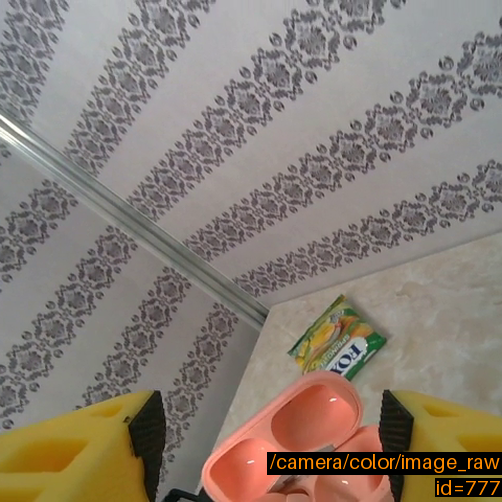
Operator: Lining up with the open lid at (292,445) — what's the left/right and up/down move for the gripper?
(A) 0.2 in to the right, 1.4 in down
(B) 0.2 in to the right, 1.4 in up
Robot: A
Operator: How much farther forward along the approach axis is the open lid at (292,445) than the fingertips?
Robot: 0.8 in
